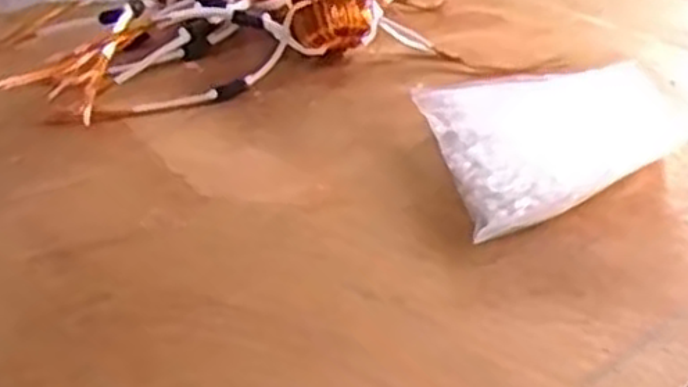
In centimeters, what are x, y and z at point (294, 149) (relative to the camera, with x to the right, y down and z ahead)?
(-4.2, -3.9, 83.4)

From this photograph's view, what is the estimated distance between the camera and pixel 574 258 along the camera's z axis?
24.82 inches

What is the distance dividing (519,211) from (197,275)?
0.243 m

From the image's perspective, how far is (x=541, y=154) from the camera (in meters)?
0.713

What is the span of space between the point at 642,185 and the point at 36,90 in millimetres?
636

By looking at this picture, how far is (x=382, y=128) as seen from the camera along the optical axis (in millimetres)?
842

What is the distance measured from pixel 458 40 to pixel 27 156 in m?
0.451

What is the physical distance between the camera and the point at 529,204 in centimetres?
65.0

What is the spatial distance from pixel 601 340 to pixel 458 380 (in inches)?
3.82

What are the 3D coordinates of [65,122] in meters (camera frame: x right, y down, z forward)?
(-0.269, -0.066, 0.933)

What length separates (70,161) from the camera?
87.6 cm

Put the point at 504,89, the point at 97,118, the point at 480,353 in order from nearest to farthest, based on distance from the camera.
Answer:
1. the point at 480,353
2. the point at 504,89
3. the point at 97,118

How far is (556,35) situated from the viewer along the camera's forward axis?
98.4 centimetres

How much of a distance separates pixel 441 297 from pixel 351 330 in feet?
0.229

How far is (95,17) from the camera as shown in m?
1.075

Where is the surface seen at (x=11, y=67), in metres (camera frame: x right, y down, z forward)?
(-0.350, -0.130, 1.030)

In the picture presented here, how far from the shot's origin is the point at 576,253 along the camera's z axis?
63.5 centimetres

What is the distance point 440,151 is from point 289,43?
259mm

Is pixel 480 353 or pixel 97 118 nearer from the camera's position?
pixel 480 353

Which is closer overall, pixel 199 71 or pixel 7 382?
pixel 7 382

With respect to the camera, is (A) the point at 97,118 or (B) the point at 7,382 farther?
(A) the point at 97,118

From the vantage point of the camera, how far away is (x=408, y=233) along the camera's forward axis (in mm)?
687

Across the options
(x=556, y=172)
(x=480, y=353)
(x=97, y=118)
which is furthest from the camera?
(x=97, y=118)
